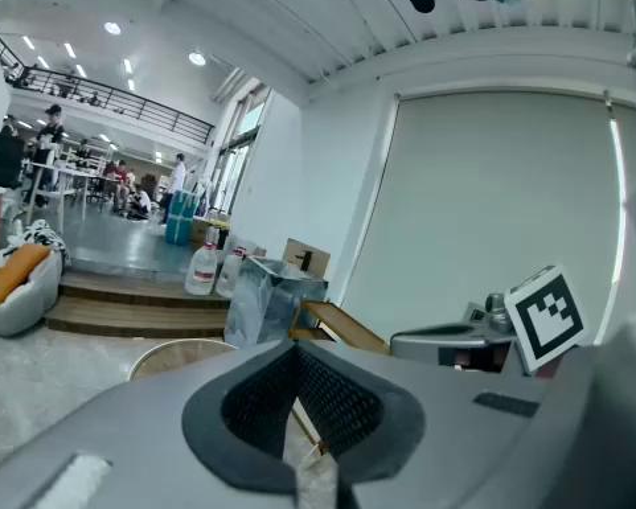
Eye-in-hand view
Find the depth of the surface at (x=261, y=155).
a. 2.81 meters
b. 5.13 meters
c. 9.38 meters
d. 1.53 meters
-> a
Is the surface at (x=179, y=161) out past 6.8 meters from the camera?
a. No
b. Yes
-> a
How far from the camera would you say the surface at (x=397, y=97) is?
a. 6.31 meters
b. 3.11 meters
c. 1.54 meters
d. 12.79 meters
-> c
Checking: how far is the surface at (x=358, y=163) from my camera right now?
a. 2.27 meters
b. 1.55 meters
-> b
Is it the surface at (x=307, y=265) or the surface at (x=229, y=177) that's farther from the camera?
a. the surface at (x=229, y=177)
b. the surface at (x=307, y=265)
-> a
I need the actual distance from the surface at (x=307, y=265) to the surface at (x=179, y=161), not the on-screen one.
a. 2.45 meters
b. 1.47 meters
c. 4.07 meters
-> c
